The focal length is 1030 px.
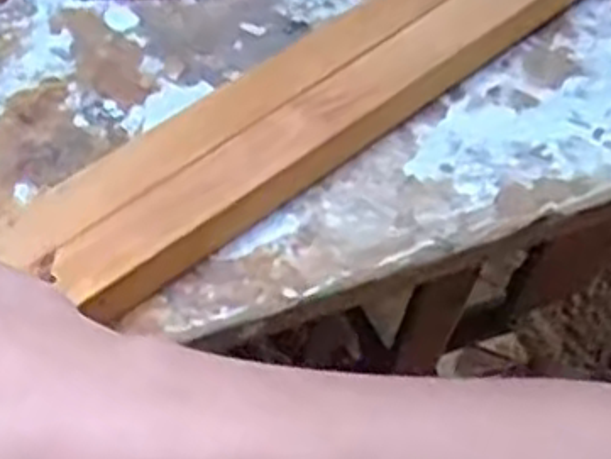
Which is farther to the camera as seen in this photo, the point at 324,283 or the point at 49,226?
the point at 324,283

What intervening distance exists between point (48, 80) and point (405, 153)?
0.127 meters

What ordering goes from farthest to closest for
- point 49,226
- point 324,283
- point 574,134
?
point 574,134
point 324,283
point 49,226

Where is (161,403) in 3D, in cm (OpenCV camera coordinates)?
(-3.5, 4.2, 24.4)

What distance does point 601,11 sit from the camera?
1.355 feet

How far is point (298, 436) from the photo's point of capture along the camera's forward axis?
10.07 inches

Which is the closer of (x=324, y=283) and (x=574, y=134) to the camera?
(x=324, y=283)

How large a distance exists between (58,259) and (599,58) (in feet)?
0.729

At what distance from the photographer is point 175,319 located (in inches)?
11.97

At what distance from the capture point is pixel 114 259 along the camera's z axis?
287 mm

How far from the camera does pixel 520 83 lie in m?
0.383

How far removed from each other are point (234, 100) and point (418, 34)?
0.073 m

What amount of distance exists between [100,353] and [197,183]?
77 millimetres

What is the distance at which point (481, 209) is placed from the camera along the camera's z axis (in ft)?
1.136

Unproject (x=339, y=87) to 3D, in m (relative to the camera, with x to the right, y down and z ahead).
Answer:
(0.010, -0.046, 0.339)

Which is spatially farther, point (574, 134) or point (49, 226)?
point (574, 134)

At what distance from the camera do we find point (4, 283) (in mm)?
256

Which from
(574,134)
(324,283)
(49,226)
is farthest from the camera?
(574,134)

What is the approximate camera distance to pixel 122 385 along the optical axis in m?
0.243

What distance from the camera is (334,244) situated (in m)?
0.329

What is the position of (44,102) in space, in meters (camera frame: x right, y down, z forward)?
(-0.090, -0.044, 0.350)

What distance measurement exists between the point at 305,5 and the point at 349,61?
0.199 ft

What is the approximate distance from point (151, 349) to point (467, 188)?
0.138 meters
